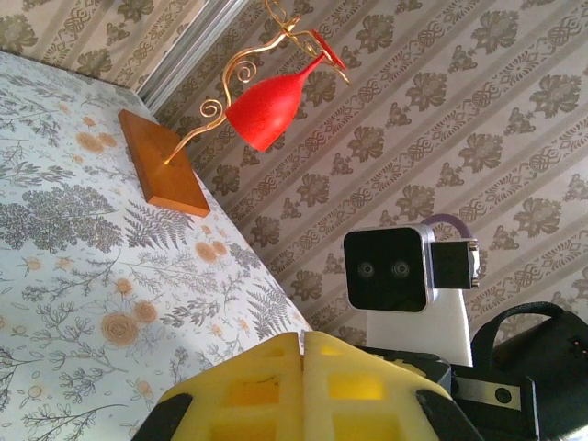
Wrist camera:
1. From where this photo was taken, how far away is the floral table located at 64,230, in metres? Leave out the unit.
0.403
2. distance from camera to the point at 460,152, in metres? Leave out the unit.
0.613
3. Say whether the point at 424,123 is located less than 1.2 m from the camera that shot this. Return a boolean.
true
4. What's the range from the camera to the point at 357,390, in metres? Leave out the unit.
0.072
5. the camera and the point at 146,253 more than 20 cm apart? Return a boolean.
true
